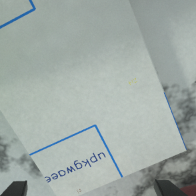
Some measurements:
Q1. Give me the range from the camera to the book located at 72,80. A rough figure will do. Say it as you would aloud.
A1. twenty-two centimetres

Q2. I need to know: is point 117,12 over 50 centimetres from the camera? Yes or no?
A2. no

Q3. How much more distant from the viewpoint is point 155,173 than point 83,22? A rough figure will do. Say it as you would aloud.
A3. eight centimetres

Q4. which one closer to camera, point 27,13 or point 151,32?
A4. point 27,13

Q5. distance point 2,152 and the book located at 72,80
A rough figure will do. Say it as you would aloud.
A5. ten centimetres

